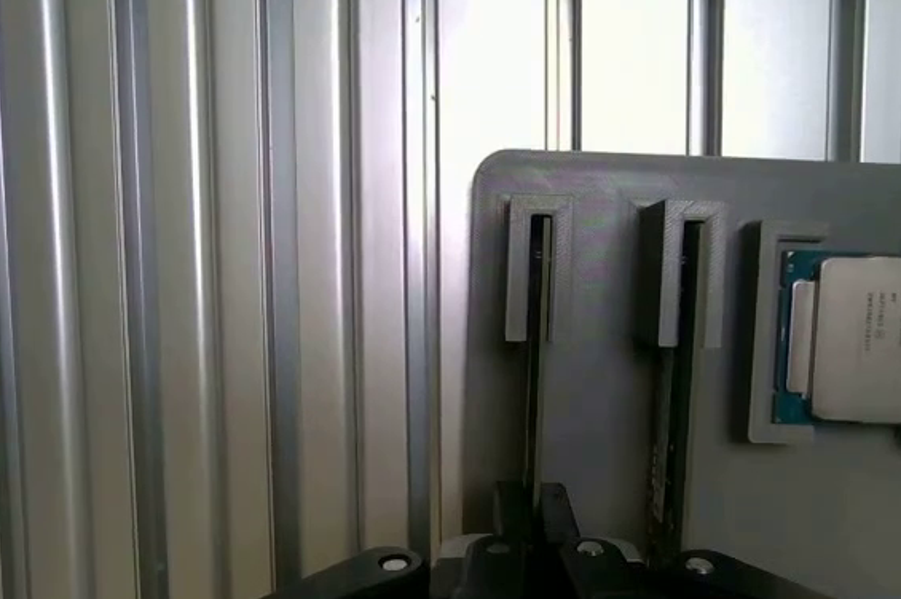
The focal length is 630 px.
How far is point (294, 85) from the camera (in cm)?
17.6
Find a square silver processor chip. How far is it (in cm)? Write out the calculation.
Location: (889, 311)
Edges: (883, 422), (893, 258)
Apparent size = sqrt((893 - 883)^2 + (422 - 258)^2) = 164 px
Real size ≈ 4.1 cm
Depth = focal length * real size / apparent size = 630 * 4.1 / 164 = 15.8 cm
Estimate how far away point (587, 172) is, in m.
0.17
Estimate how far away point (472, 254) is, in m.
0.17
